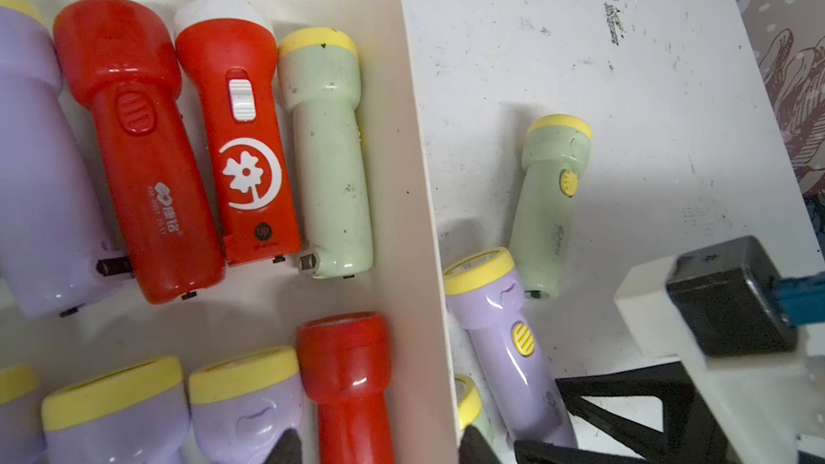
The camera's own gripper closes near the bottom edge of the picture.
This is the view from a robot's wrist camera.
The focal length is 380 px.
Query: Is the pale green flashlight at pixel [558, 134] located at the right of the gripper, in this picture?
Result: yes
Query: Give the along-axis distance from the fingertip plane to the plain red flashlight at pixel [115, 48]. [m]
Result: 0.110 m
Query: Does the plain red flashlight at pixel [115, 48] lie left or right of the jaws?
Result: left
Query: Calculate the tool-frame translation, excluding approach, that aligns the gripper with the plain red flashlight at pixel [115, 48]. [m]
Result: left 0.109 m, then up 0.079 m
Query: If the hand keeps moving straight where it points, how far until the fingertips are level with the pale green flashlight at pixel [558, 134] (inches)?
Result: 7.9 in
